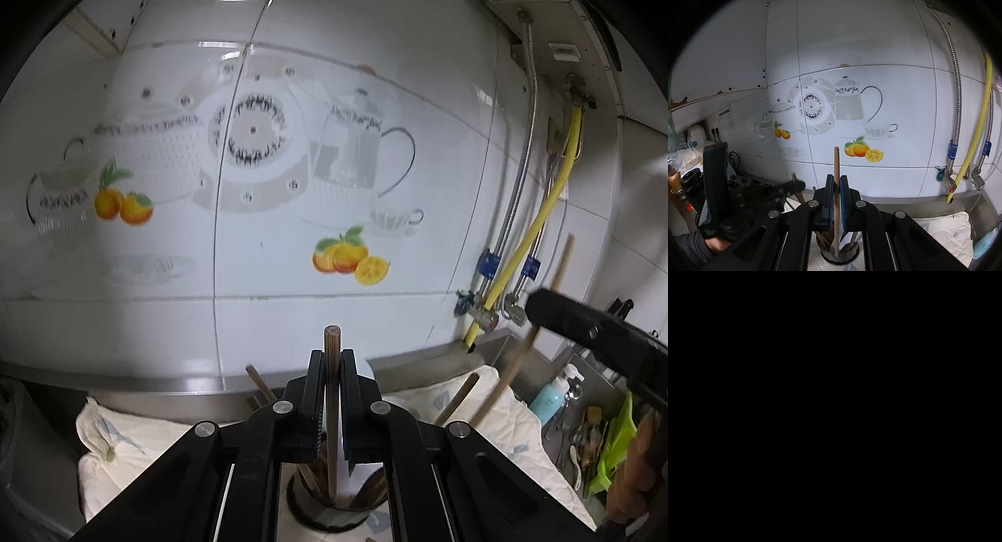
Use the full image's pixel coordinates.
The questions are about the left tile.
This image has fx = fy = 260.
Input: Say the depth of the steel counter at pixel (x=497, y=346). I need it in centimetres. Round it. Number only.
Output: 53
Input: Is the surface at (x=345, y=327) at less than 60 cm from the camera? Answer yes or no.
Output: yes
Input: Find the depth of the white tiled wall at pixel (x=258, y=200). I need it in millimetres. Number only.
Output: 214
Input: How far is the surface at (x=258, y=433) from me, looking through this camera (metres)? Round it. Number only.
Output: 0.07
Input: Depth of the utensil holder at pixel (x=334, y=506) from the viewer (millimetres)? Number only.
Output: 171
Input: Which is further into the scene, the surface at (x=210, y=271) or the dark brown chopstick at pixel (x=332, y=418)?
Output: surface at (x=210, y=271)
